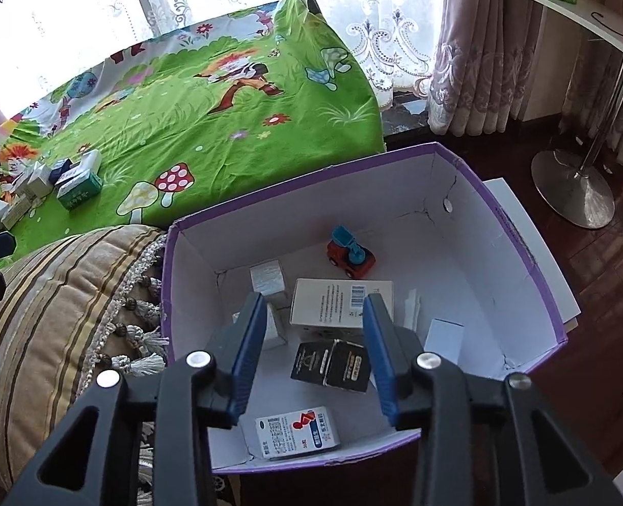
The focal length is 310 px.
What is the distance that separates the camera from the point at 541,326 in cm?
21.0

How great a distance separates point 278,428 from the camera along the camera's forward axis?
9.94 inches

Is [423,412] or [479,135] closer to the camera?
[423,412]

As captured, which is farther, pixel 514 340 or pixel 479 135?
pixel 479 135

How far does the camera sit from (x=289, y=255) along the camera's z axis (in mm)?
388

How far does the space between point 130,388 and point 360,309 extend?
0.240m

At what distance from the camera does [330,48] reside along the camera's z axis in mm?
385

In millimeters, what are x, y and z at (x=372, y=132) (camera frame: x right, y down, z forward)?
(70, -138, 337)

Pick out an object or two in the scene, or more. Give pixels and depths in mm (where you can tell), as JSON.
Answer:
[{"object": "small pill carton", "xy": [298, 432], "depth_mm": 248}, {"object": "striped cushion", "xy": [46, 310]}, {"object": "white shelf", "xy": [595, 24]}, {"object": "purple box", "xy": [486, 258], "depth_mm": 288}, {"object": "metal stand", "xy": [571, 188], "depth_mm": 895}, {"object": "large white carton", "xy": [342, 305], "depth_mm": 295}]

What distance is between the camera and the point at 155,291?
0.264 meters

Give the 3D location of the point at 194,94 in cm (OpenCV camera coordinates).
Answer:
(-20.7, -27.0, 46.9)

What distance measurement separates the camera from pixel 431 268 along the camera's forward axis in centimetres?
35.1

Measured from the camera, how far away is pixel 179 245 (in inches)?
11.85

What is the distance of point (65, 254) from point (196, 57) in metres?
0.570

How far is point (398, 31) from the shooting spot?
0.841m

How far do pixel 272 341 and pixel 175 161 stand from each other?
255 mm

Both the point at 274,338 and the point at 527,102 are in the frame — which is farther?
the point at 527,102

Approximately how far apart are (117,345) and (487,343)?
34.6 cm
